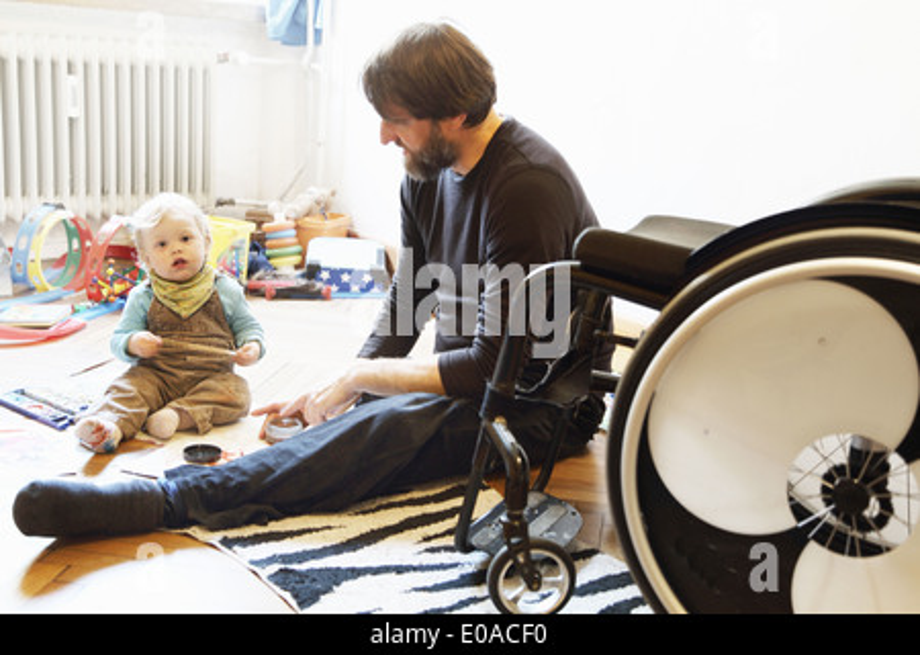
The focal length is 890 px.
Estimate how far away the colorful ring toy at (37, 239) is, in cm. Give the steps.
Edges: (51, 203), (51, 291)
Physical size ≈ 23.6 cm
Size in the image = 291 - 203 = 88 px
Distance = focal length * physical size / size in the image = 890 * 23.6 / 88 = 238.7 cm
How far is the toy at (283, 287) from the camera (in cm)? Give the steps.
Edges: (245, 287), (330, 287)
Physical size ≈ 25.1 cm
Size in the image = 330 - 245 = 85 px
Distance = focal length * physical size / size in the image = 890 * 25.1 / 85 = 262.8 cm
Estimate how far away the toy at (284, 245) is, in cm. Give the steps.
Edges: (282, 220), (282, 271)
Physical size ≈ 16.4 cm
Size in the image = 271 - 220 = 51 px
Distance = focal length * physical size / size in the image = 890 * 16.4 / 51 = 286.2 cm
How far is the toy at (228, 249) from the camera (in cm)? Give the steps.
Edges: (242, 220), (242, 284)
Physical size ≈ 18.5 cm
Size in the image = 284 - 220 = 64 px
Distance = focal length * physical size / size in the image = 890 * 18.5 / 64 = 257.3 cm
